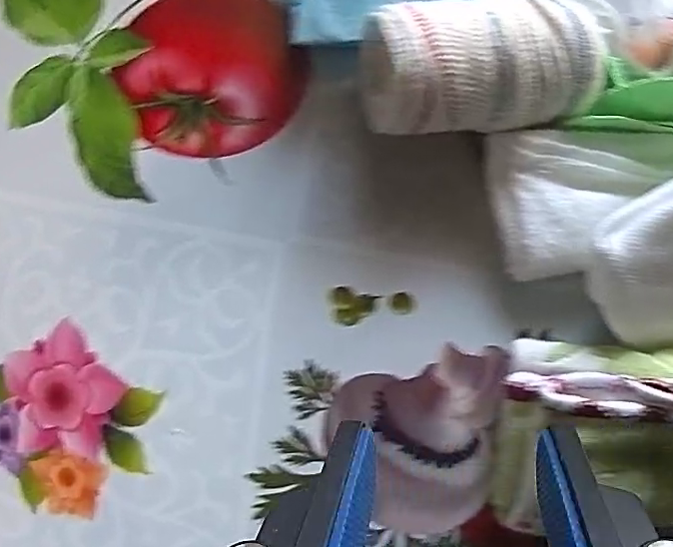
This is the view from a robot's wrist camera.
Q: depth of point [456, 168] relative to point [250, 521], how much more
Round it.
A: Something like 0.03 m.
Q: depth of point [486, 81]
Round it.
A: About 0.17 m from the camera.
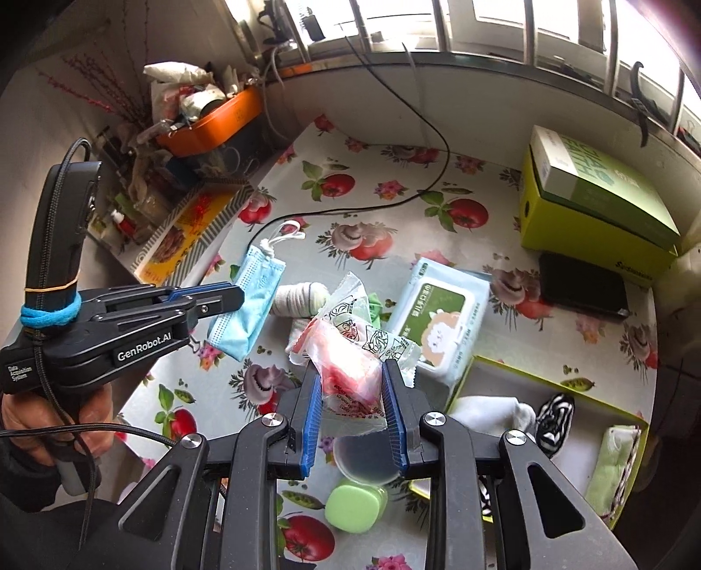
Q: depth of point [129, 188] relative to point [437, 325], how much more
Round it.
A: Something like 0.31 m.
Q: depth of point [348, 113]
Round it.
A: About 0.47 m from the camera.
